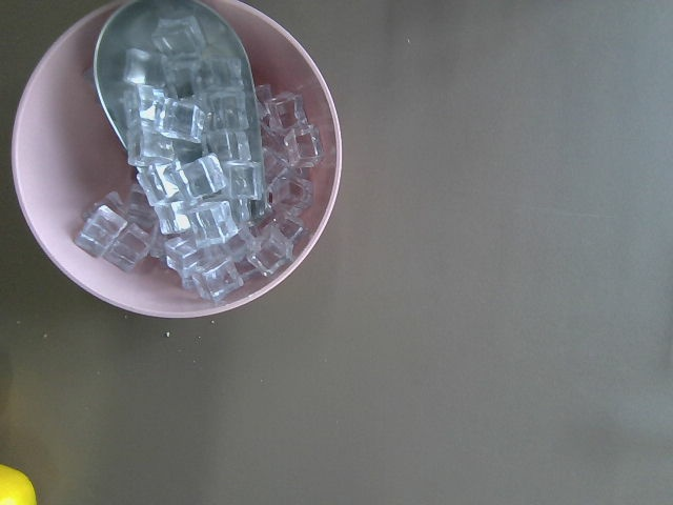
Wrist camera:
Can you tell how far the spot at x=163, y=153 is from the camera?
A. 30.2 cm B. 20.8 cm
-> A
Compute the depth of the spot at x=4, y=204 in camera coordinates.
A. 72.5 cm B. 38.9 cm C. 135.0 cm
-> B
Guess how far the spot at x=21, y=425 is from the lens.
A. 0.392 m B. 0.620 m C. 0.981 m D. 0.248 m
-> A
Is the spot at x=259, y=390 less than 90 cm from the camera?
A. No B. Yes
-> B
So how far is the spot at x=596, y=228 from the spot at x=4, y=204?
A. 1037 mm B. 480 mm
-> B
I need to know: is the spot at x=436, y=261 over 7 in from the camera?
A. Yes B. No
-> A
